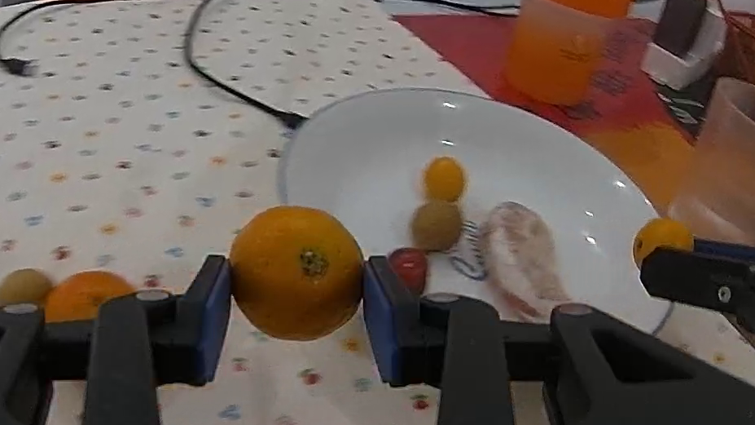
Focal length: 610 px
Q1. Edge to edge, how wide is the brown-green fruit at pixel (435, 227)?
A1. 25mm

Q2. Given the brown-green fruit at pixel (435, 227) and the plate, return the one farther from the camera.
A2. the plate

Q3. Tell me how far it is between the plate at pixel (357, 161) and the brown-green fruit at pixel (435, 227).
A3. 63mm

